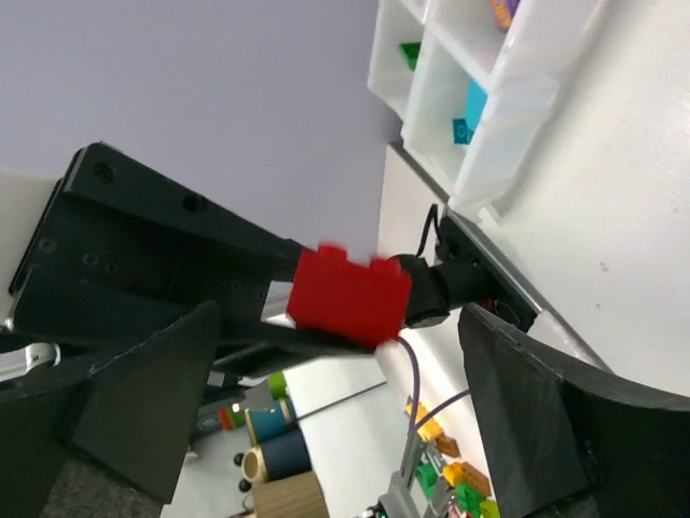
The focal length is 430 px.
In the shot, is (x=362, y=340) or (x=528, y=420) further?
(x=362, y=340)

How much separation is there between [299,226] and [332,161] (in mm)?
139

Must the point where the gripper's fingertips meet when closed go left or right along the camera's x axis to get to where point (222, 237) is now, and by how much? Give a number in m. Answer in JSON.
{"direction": "left", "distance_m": 0.045}

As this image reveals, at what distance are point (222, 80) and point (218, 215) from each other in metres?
0.475

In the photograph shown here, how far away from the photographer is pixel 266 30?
0.549 m

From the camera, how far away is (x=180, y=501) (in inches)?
89.01

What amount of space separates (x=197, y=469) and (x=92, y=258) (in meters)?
2.635

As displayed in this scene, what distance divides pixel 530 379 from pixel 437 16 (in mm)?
392

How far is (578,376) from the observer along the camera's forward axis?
3.21 inches

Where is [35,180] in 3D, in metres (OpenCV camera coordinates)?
(-0.121, -0.029, 0.158)

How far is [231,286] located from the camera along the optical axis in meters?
0.199

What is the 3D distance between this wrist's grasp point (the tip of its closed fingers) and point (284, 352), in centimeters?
5.1

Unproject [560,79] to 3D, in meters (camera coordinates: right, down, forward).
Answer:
(0.181, -0.155, 0.367)

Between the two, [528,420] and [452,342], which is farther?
[452,342]

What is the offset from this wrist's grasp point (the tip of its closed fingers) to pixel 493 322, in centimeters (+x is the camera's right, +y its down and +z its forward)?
(4.5, 0.0, -3.1)

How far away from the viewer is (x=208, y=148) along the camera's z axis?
24.39 inches

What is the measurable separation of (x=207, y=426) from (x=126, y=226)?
8.721ft

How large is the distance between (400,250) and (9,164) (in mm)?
595

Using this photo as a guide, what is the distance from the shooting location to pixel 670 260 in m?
0.320

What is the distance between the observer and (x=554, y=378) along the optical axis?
81mm

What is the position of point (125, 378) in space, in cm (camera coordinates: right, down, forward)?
(-4.8, 2.6, 8.9)

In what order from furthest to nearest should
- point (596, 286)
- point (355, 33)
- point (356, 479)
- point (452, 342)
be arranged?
point (356, 479) → point (452, 342) → point (355, 33) → point (596, 286)

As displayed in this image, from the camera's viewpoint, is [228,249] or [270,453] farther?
[270,453]

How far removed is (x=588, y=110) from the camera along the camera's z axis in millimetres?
355

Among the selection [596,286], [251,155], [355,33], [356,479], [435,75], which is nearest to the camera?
[596,286]

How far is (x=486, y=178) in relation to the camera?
0.437 meters

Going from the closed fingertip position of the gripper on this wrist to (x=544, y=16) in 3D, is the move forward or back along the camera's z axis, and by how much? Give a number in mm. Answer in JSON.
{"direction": "forward", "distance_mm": 152}
